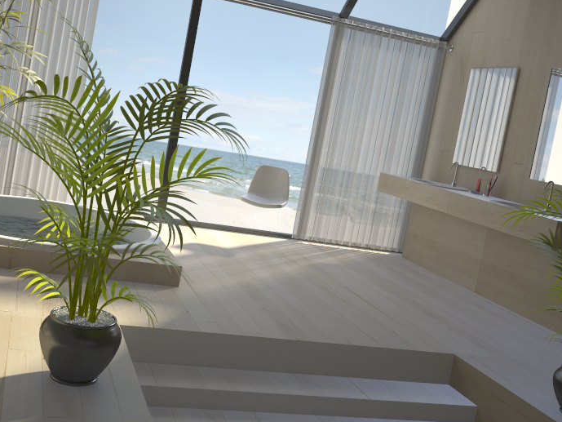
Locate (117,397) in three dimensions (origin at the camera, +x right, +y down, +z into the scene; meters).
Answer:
(-0.59, 0.67, 2.60)

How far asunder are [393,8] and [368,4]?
23.4 inches

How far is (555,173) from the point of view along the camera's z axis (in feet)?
17.8

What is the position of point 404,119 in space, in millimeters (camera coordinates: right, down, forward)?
(1179, -872, 6905)

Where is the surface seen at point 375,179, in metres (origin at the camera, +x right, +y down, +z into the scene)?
(0.90, -0.31, 6.90)

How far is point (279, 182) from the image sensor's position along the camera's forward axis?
251 inches

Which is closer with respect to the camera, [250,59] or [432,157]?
[432,157]

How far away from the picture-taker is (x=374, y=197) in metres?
6.96

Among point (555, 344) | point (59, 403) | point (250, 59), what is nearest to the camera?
point (59, 403)

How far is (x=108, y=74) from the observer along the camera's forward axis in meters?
15.9

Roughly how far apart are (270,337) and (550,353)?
186 centimetres

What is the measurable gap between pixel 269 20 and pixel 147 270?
1319 cm

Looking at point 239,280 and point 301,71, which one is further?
point 301,71

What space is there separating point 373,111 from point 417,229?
3.88ft

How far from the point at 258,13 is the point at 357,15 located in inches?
91.3

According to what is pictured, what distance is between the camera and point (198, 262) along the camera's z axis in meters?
5.08

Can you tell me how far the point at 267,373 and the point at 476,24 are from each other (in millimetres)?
4282

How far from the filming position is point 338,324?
4181 millimetres

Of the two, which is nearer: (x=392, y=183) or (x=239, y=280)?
(x=239, y=280)

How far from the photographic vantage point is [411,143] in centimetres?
697

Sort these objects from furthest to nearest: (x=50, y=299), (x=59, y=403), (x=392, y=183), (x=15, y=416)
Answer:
(x=392, y=183), (x=50, y=299), (x=59, y=403), (x=15, y=416)

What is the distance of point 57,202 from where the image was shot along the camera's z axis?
5501 mm

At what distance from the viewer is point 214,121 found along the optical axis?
16688 millimetres
